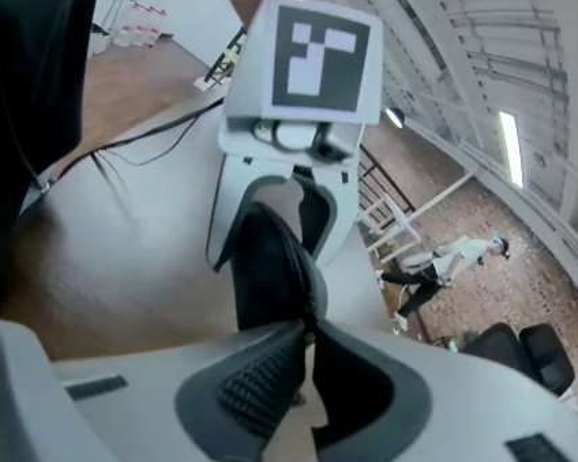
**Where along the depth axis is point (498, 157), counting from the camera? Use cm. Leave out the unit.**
235.2

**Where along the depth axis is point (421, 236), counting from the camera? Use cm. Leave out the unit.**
349.1

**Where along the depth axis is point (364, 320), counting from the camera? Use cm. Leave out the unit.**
49.1

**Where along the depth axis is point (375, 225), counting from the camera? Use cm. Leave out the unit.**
372.6

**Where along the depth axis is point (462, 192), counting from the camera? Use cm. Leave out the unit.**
309.3

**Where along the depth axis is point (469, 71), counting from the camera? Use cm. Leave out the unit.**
168.1

